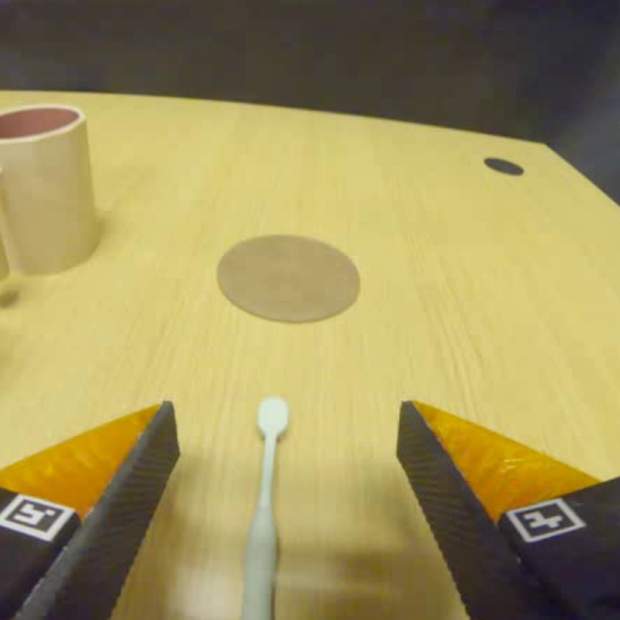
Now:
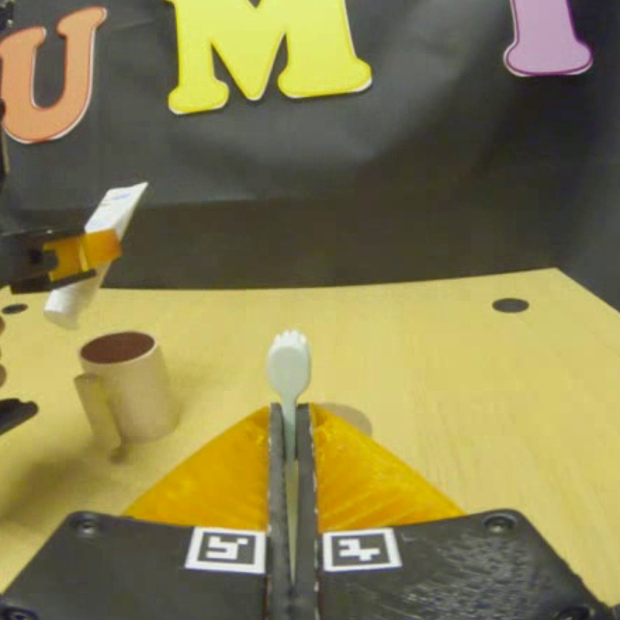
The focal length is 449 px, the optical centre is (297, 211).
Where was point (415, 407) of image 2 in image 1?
[409, 252]
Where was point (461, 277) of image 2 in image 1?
[446, 127]
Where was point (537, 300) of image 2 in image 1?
[532, 168]
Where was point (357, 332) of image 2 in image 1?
[330, 159]
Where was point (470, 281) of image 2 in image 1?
[455, 133]
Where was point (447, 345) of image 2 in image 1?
[438, 190]
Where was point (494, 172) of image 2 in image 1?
[508, 24]
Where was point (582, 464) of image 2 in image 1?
[613, 361]
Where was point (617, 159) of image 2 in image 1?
out of view
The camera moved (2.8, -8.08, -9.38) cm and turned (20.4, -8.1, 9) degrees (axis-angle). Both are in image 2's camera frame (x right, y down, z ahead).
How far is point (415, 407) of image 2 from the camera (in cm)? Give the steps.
Match in image 1: (409, 252)
Lens distortion: too large to triangulate
Depth ~ 36.8 cm
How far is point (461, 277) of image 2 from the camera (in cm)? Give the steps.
Match in image 1: (446, 127)
Lens distortion: too large to triangulate
Depth ~ 71.2 cm
